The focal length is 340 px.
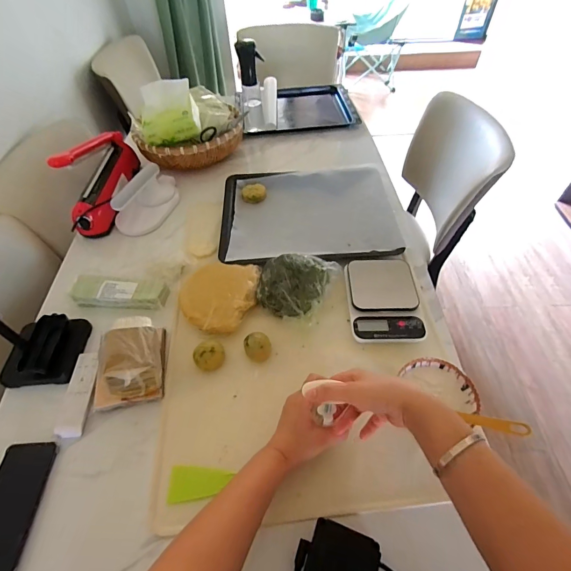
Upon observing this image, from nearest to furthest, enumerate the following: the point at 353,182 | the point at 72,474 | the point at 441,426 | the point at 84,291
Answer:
the point at 441,426
the point at 72,474
the point at 84,291
the point at 353,182

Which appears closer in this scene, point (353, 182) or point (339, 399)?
point (339, 399)

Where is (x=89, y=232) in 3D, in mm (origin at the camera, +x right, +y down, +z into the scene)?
(-449, -122, 786)

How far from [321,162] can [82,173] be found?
2.381 feet

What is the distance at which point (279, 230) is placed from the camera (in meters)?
0.786

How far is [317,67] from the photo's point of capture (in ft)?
5.203

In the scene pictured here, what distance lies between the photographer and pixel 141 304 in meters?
0.655

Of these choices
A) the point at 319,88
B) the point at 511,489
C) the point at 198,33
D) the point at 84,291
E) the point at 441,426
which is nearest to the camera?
the point at 511,489

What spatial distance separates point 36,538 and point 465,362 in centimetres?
135.2

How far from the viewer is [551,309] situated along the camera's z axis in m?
1.502

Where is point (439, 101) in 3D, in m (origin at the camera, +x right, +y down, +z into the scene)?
(0.459, -0.550, 1.020)

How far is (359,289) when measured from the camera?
0.640 meters

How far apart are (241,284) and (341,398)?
1.082 feet

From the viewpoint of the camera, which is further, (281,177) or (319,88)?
(319,88)

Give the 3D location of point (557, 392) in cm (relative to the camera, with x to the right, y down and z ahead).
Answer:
(100.9, 39.6, 126.8)

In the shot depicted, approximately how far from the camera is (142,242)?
31.07 inches

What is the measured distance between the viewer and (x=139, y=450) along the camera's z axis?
1.674 feet

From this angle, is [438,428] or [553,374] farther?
[553,374]

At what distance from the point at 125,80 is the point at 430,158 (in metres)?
1.283

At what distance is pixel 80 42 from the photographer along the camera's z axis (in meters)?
1.345

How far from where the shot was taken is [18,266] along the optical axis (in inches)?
27.30

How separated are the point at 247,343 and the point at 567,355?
1418mm

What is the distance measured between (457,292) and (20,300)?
60.92 inches
